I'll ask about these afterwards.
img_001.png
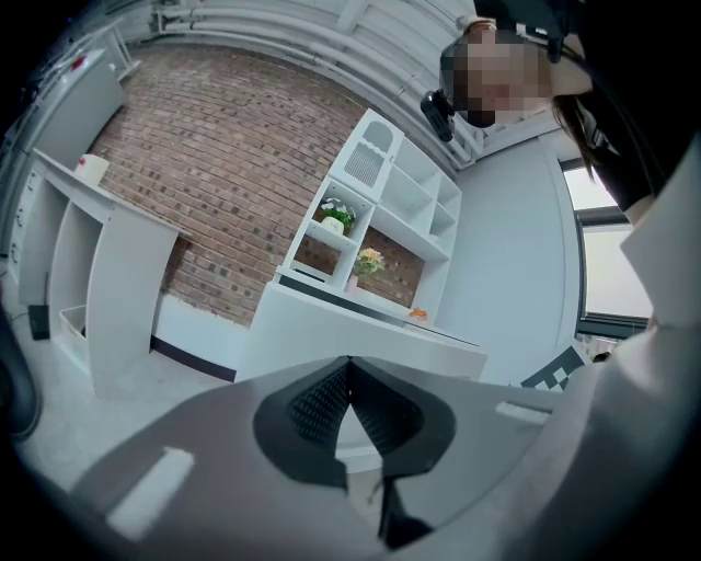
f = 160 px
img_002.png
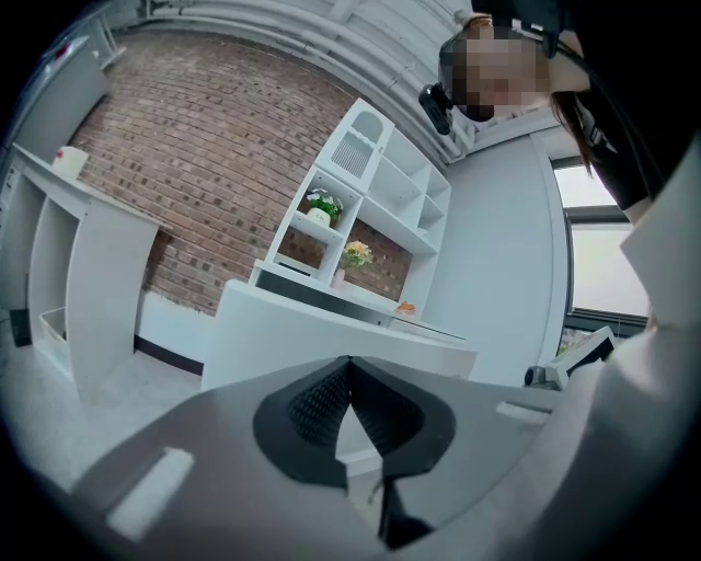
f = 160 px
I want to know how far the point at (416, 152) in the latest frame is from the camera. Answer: 1.002 m.
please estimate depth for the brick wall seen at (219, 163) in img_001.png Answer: 0.745 m.
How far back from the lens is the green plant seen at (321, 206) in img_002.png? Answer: 0.759 m.
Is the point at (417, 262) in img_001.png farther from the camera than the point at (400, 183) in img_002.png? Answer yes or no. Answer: Yes.
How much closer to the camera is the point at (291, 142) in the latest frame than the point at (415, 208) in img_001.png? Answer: 0.288 m.
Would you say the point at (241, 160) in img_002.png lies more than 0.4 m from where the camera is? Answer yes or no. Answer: Yes.
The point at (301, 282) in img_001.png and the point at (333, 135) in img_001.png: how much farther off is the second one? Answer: 0.673 m.
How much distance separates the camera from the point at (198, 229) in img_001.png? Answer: 0.737 m.
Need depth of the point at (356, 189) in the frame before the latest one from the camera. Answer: 0.778 m.
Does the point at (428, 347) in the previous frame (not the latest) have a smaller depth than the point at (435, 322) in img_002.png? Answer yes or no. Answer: Yes.
